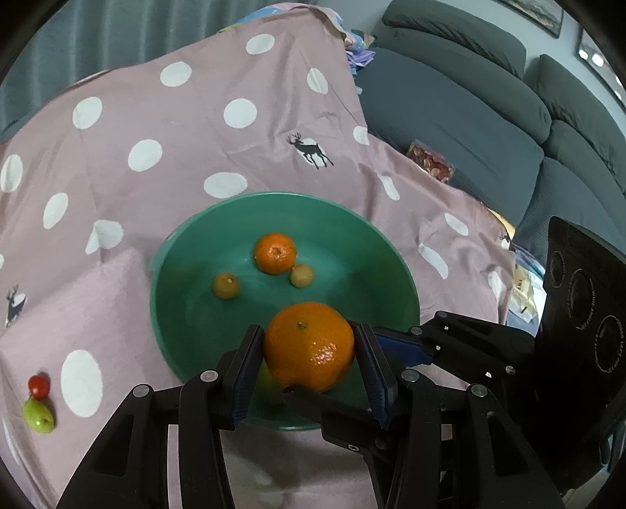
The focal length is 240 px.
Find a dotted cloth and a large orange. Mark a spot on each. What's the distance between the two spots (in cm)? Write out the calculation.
Dotted cloth: pixel (156, 137), depth ≈ 33.4 cm
Large orange: pixel (309, 347), depth ≈ 9.6 cm
Gap in the image plane ≈ 39.7 cm
Depth gap = 33.4 - 9.6 = 23.8 cm
Distance = sqrt(gap in the image plane^2 + depth gap^2) = sqrt(39.7^2 + 23.8^2) = 46.3 cm
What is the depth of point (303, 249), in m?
0.269
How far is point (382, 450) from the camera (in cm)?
6.4
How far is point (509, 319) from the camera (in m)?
0.342
